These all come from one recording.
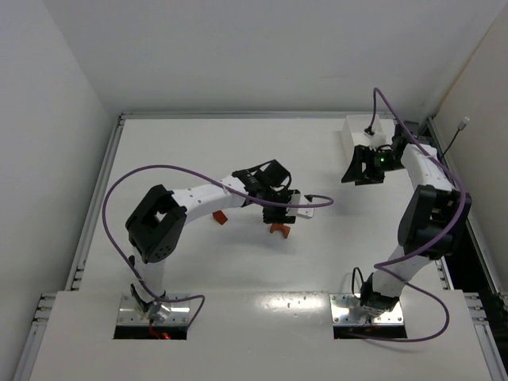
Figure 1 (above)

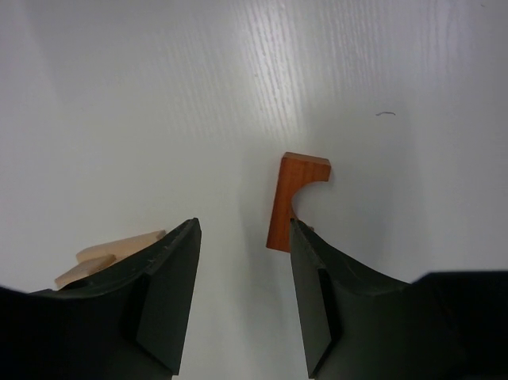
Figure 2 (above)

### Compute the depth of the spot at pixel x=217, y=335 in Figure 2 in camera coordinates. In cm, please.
25.5 cm

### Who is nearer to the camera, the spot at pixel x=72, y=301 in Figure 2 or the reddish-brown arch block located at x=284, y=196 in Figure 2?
the spot at pixel x=72, y=301 in Figure 2

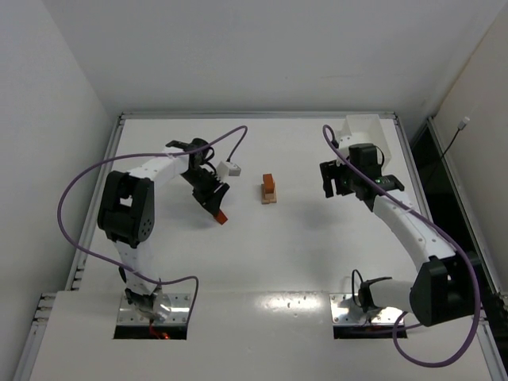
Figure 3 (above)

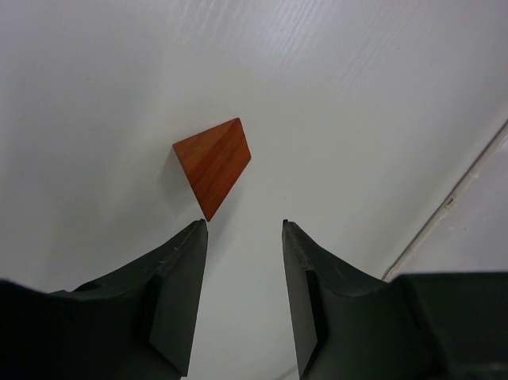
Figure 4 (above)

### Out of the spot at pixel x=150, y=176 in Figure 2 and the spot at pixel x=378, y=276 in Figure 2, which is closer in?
the spot at pixel x=378, y=276 in Figure 2

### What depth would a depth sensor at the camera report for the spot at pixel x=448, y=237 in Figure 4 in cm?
33.5 cm

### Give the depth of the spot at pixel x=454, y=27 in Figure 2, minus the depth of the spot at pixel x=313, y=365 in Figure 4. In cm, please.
9.6 cm

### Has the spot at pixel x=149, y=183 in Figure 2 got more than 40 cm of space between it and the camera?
no

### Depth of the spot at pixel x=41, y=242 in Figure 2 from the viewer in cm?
26.2 cm

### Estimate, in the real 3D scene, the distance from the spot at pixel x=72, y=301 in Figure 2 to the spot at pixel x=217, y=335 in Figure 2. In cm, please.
23.2 cm

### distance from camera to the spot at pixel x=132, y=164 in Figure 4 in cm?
17.0 cm

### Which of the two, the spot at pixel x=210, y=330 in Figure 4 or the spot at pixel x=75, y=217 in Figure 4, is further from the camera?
the spot at pixel x=210, y=330 in Figure 4

